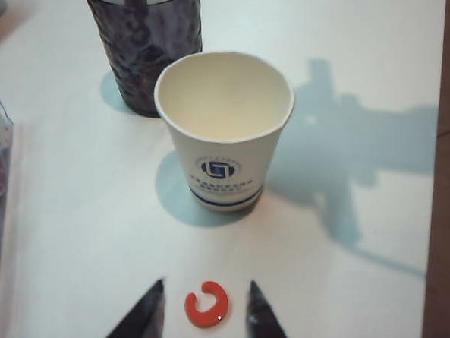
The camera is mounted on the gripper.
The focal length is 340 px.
### After a horizontal flip of the image, would the paper cup located at (225, 104) sit on the left side of the dark translucent cup located at (144, 36)?
yes

### A gripper heading camera-left to come level with the dark translucent cup located at (144, 36) halts here. Which error is this, overshot or stopped short?
stopped short

### If the robot must leave behind whichever item appears nearer the bottom of the photo, which of the dark translucent cup located at (144, 36) or the paper cup located at (225, 104) does it take?
the dark translucent cup

### If y counts upward from the bottom of the image, does max(y of the paper cup located at (225, 104), y of the dark translucent cup located at (144, 36)) equal the y of the paper cup located at (225, 104)?
no

